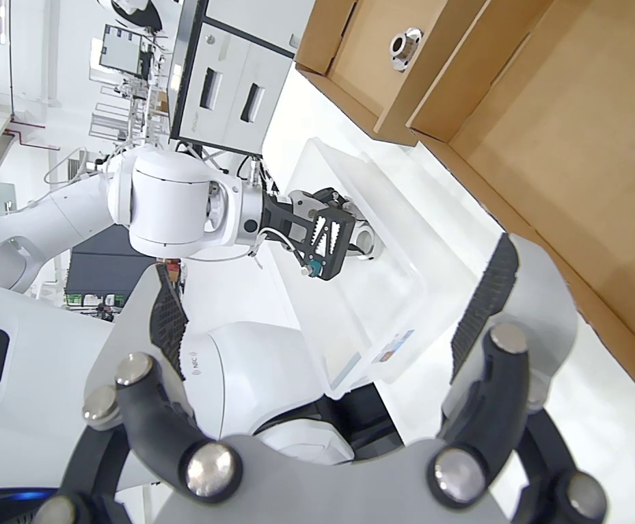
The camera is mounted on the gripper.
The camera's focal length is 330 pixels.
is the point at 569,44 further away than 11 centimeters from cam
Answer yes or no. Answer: yes
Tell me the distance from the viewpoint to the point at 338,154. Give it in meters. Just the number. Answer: 0.45
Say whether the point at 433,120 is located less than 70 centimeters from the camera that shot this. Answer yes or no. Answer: yes
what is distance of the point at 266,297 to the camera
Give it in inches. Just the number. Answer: 94
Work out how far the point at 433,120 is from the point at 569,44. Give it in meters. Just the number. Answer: 0.14
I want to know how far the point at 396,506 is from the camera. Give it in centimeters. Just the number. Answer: 5
